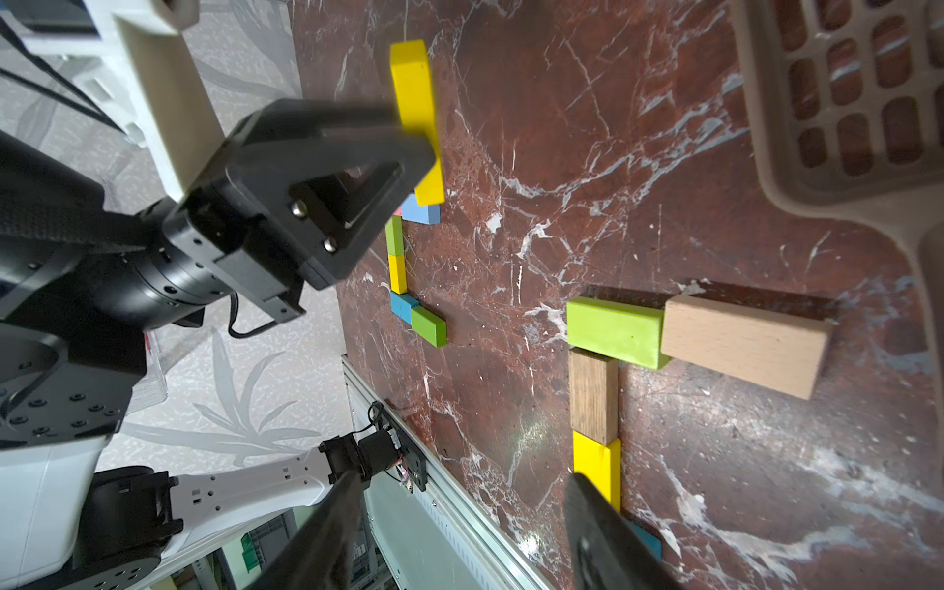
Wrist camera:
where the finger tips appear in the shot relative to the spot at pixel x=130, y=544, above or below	above
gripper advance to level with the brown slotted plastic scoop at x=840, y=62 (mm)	84
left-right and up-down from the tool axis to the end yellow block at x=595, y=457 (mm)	right 95, then down 115
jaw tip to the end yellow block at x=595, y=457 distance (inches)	7
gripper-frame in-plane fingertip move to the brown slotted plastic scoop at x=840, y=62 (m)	right 0.14, then up 0.11
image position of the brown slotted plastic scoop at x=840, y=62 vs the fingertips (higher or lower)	higher
